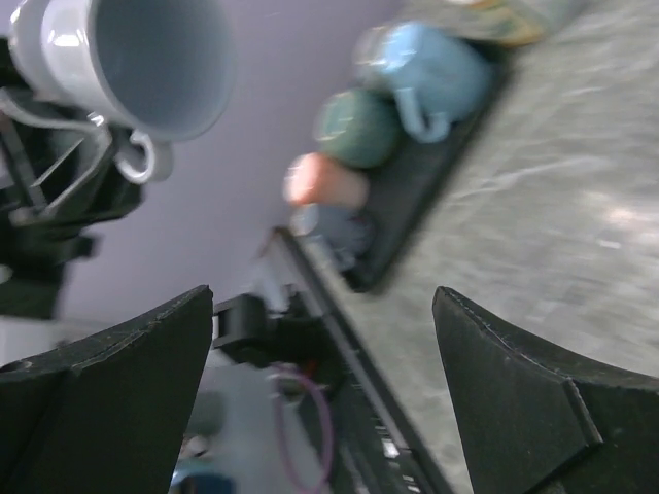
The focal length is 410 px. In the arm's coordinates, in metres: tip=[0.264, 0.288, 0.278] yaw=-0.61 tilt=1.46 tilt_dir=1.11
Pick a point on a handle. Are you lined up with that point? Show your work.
Handle: at (139, 159)
Where the gripper would land if lowered straight down: (630, 379)
Gap right in the picture ≈ -0.096 m
Gap up in the picture ≈ 0.100 m
Picture right, in the arm's axes = (cos(yaw), sin(yaw)) = (cos(-0.61), sin(-0.61)) = (0.820, -0.573)
Picture up, in the arm's axes = (-sin(yaw), cos(yaw)) = (0.573, 0.820)
Move = gap right × picture right + gap up × picture up = -0.096 × (0.820, -0.573) + 0.100 × (0.573, 0.820) = (-0.021, 0.137) m
New position = tip + move = (0.264, 0.288) + (-0.021, 0.137) = (0.243, 0.425) m
Length of the move = √((-0.021)² + 0.137²) = 0.139 m
Lined up (within 0.02 m)? 0.139 ≥ 0.02, so no
